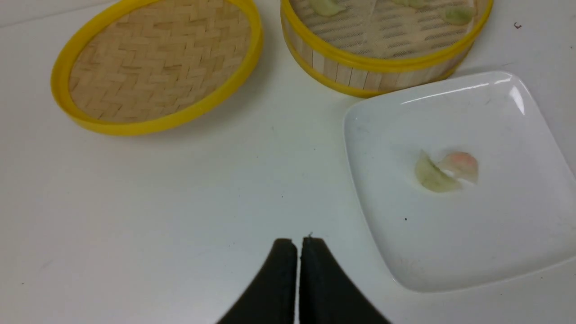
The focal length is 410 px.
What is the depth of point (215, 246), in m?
0.45
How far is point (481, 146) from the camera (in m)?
0.48
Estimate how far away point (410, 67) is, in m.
0.45
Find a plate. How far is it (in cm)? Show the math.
Location: (473, 252)
Opposite edges: (439, 81), (490, 282)
Apparent size = √((490 − 439)² + (282 − 81)²) = 207 px
Actual size ≈ 23.6 cm
Depth = focal length × actual size / apparent size = 410 × 23.6 / 207 = 46.7 cm
